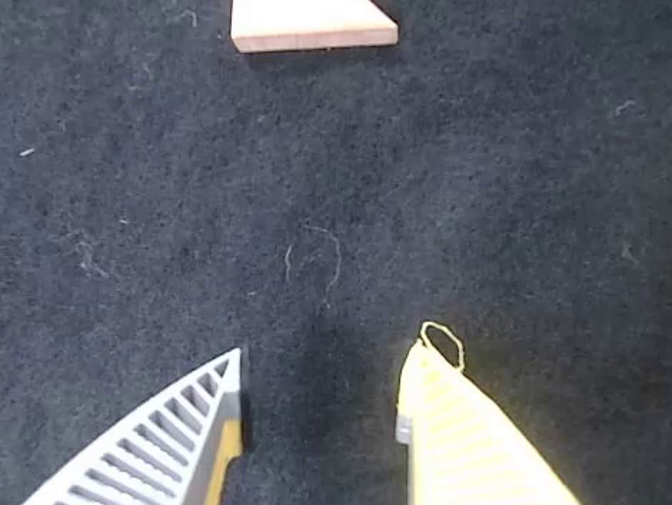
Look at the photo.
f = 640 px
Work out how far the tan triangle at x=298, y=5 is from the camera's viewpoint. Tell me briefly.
Close to 5.8in.

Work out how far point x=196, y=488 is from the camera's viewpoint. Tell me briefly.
Close to 4.0in.

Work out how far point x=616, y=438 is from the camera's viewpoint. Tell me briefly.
Close to 5.2in.

